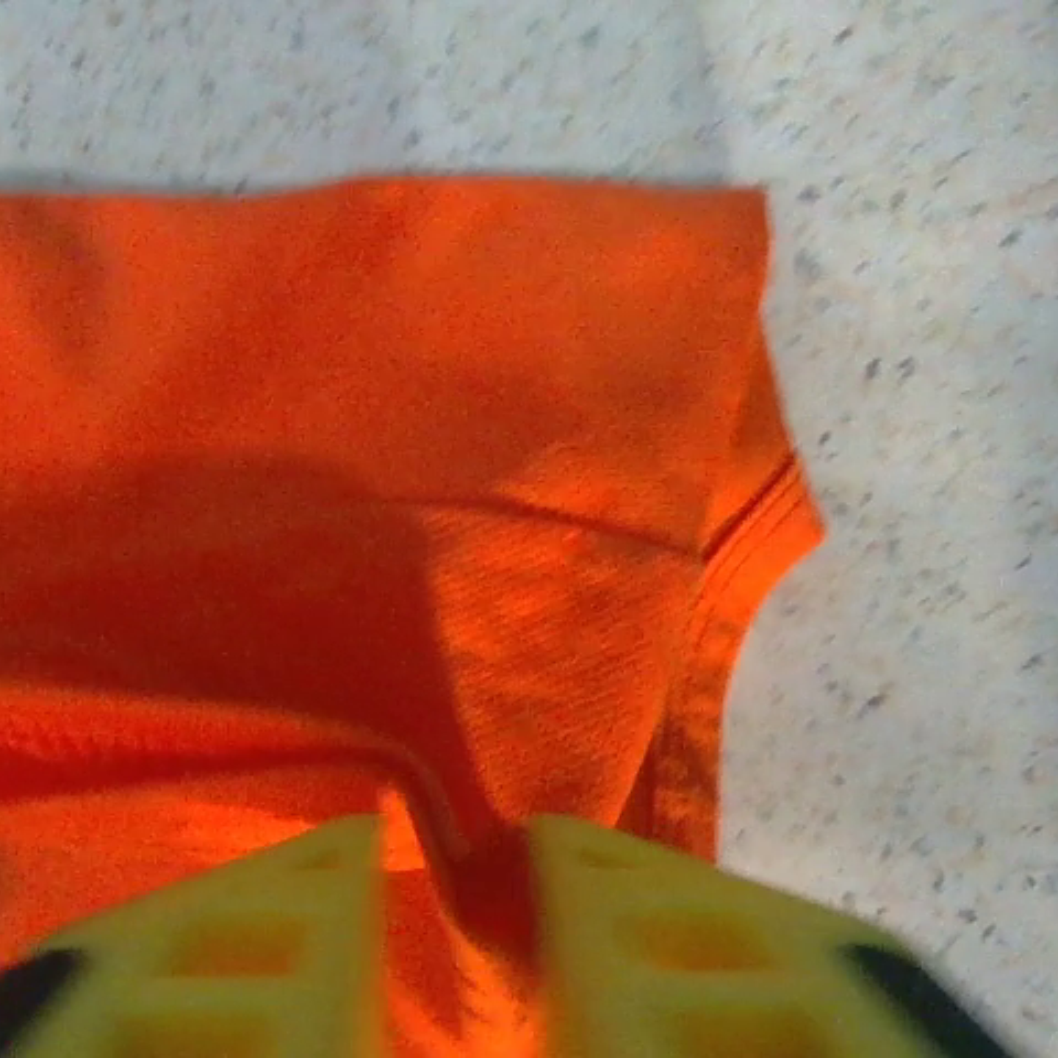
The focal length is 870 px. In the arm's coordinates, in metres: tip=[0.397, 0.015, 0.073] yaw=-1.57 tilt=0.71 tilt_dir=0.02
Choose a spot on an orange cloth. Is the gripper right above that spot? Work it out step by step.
Orange cloth: pixel (179, 530)
Where the gripper would land: (461, 827)
Gap right in the image ~ -0.049 m
Gap up in the image ~ 0.049 m
Image right, in the arm's axes = (cos(yaw), sin(yaw)) = (cos(-1.57), sin(-1.57)) = (0.001, -1.000)
Image up, in the arm's axes = (-sin(yaw), cos(yaw)) = (1.000, 0.001)
Move = gap right * image right + gap up * image up = -0.049 * (0.001, -1.000) + 0.049 * (1.000, 0.001) = (0.049, 0.049) m
Goal = tip + move = (0.397, 0.015) + (0.049, 0.049) = (0.446, 0.064) m
Length of the move = sqrt(0.049**2 + 0.049**2) = 0.069 m
Lined up (within 0.02 m)? 0.069 >= 0.02, so no
